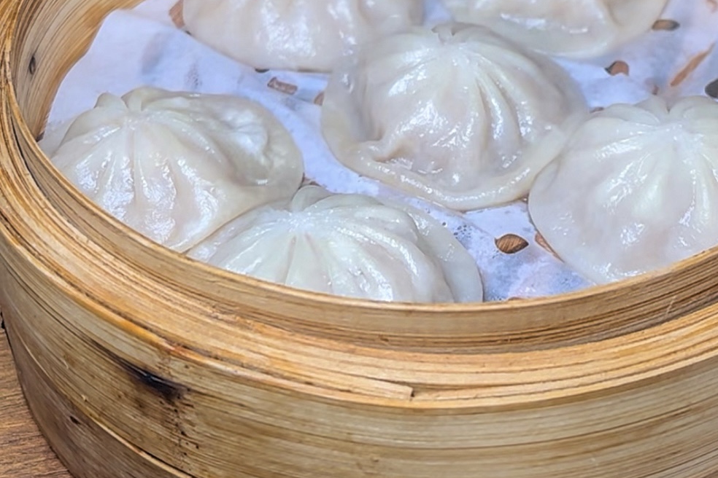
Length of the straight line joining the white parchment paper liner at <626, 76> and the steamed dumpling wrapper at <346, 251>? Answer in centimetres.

10.2 centimeters.

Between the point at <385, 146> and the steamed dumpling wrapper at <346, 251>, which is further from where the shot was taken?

The point at <385, 146>.

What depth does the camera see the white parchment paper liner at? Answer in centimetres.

37.3 centimeters.

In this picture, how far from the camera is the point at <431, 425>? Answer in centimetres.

24.4 centimeters.

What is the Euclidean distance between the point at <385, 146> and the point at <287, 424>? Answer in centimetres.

10.9 centimeters.

